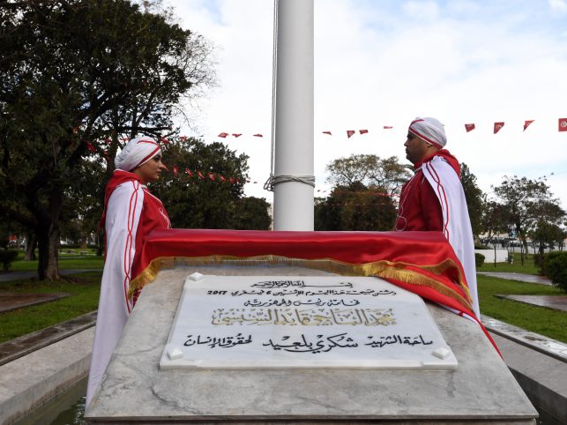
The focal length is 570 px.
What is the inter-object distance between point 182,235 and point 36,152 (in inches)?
480

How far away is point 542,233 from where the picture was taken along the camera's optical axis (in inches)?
1198

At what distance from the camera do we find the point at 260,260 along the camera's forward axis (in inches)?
121

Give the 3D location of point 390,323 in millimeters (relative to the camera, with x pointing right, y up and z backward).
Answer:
(493, -511, -2630)

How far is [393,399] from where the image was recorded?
218cm

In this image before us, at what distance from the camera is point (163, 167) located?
374cm

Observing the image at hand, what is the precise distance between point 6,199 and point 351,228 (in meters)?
30.6

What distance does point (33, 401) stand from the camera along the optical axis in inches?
194

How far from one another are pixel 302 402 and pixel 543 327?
24.0 feet

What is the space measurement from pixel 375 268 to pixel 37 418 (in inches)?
137

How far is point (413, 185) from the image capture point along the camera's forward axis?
11.5 feet

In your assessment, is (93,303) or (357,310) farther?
(93,303)

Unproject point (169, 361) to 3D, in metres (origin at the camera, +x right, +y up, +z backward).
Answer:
(-0.46, -0.61, -2.34)

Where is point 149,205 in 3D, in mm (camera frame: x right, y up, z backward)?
(-799, 39, -3420)

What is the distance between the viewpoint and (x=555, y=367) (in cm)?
524

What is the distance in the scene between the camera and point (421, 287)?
9.44 feet

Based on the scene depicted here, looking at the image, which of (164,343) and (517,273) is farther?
(517,273)

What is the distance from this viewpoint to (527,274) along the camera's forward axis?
24705 millimetres

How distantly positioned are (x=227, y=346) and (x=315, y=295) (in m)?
0.56

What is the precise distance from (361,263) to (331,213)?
1801 inches

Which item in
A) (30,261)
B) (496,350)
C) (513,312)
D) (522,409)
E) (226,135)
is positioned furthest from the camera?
(30,261)

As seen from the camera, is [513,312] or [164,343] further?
[513,312]

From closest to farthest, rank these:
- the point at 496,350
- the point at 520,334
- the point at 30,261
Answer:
1. the point at 496,350
2. the point at 520,334
3. the point at 30,261
